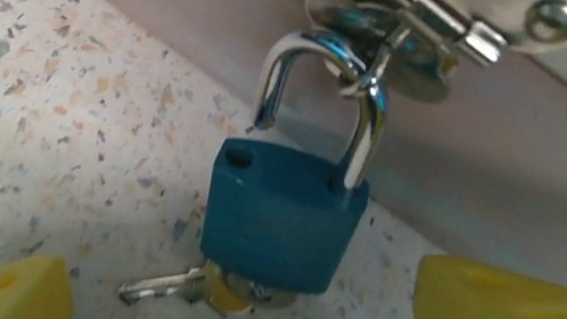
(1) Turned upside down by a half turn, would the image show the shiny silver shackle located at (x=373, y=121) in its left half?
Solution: yes
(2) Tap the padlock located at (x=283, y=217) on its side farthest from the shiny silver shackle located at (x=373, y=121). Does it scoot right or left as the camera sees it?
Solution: right
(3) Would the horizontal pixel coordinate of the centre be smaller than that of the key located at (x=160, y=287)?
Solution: no
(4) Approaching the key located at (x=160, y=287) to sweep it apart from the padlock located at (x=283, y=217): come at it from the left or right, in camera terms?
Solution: right
